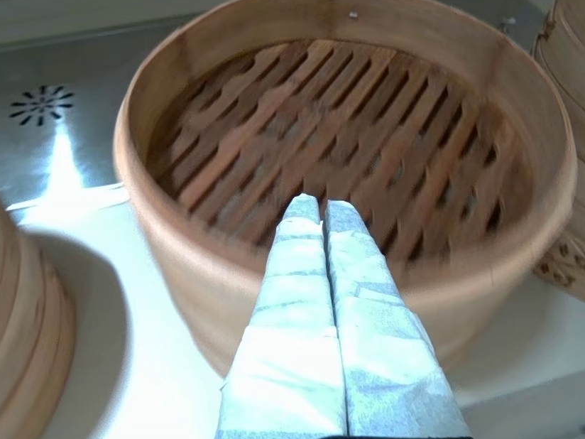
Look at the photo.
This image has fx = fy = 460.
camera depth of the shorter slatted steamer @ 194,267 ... 216 mm
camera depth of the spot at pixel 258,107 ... 329 mm
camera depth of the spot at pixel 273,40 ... 370 mm
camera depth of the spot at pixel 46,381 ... 333 mm
